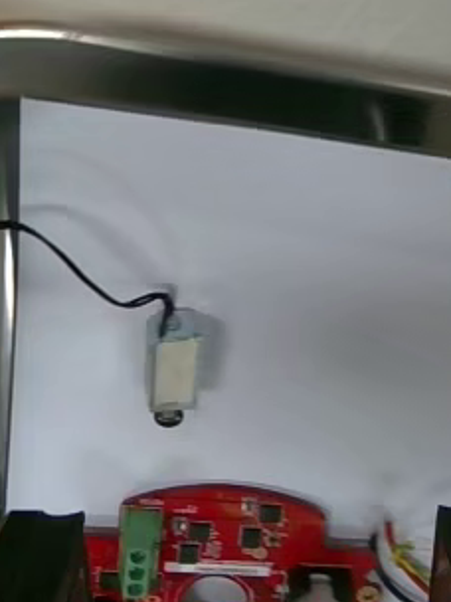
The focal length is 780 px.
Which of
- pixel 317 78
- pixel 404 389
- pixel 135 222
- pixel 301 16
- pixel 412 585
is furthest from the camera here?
pixel 412 585

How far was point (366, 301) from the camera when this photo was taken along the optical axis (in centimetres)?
18.0

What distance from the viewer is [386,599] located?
0.24 m

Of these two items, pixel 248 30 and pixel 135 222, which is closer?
pixel 248 30

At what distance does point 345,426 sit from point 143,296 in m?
0.06

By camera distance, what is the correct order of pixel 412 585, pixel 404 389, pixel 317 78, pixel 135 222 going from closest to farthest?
pixel 317 78, pixel 135 222, pixel 404 389, pixel 412 585

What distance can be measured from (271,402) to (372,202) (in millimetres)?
59

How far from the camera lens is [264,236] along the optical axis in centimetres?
17.0

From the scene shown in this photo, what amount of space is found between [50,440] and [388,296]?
92mm

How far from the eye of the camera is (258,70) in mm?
122

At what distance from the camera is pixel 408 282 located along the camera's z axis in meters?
0.18

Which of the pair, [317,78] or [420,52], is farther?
[420,52]

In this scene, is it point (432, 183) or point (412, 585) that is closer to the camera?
point (432, 183)

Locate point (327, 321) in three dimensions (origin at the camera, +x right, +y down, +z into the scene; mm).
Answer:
(24, 4, 183)

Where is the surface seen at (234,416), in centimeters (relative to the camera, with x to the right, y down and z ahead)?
(0.2, 2.8, 20.0)

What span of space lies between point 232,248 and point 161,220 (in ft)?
0.06

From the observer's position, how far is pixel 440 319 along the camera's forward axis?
7.18 inches

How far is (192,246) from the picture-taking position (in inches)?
6.76

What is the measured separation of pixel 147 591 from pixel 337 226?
10.7 cm

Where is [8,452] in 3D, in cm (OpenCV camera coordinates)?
(-5.4, 3.7, 20.7)

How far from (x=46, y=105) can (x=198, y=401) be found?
82 millimetres

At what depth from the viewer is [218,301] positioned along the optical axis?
0.592 feet

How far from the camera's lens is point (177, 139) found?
15.7cm
